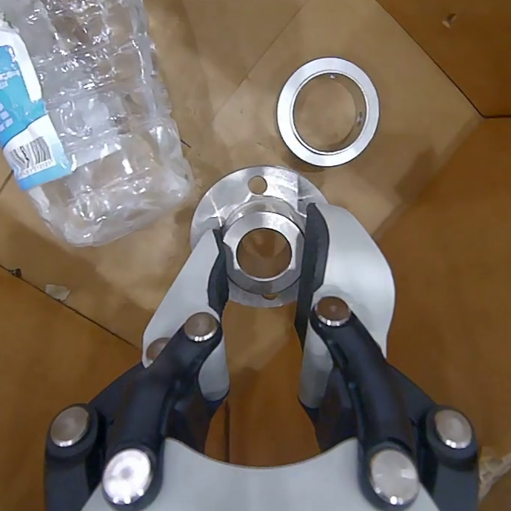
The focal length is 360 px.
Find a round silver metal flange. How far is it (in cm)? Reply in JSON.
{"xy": [362, 89], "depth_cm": 17.9}
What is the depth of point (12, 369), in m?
0.15
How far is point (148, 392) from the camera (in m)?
0.07
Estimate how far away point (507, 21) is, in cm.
11.8
